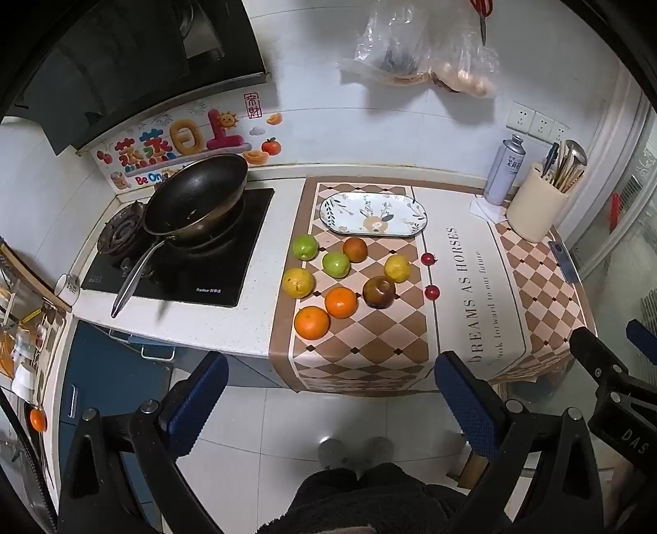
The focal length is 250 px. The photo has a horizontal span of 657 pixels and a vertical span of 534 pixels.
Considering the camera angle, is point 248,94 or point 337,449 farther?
point 337,449

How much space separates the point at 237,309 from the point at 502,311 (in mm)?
600

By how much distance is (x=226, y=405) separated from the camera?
110.0cm

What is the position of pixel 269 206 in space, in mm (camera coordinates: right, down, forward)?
(-176, -209, 694)

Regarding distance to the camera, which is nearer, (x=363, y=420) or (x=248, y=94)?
(x=248, y=94)

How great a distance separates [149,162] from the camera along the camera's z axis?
2.261 feet

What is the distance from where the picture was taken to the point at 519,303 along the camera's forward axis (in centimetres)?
48.2

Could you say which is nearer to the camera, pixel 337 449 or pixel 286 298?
pixel 286 298

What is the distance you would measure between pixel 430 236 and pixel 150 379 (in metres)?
1.338

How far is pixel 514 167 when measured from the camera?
0.537 m

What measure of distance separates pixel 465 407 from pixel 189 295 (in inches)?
23.80

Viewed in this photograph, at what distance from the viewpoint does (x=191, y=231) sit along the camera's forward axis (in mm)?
485

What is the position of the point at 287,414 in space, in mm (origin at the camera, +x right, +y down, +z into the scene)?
(-205, 651, 1072)

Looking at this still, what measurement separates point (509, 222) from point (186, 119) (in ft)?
3.442

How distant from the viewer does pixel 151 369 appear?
37.93 inches

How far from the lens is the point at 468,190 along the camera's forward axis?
70.9cm

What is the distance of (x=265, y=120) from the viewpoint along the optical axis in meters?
0.600

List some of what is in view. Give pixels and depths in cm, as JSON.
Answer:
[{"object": "patterned plate", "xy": [373, 215], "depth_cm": 64.2}, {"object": "tabletop", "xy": [460, 271], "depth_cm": 54.2}]
